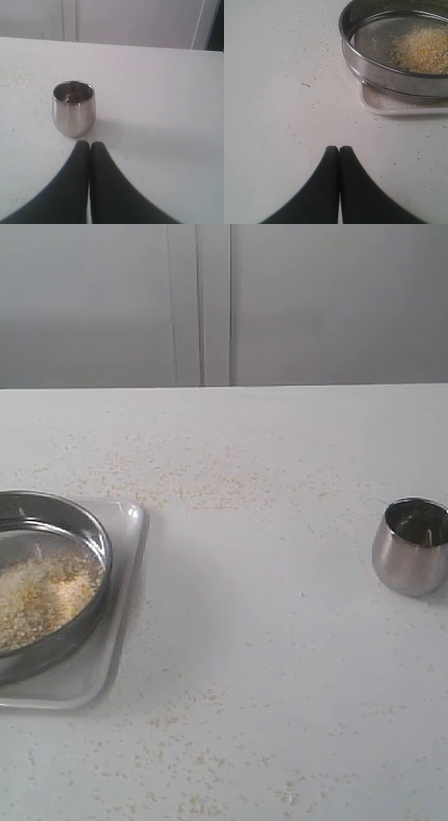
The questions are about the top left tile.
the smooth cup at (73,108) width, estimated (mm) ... 74
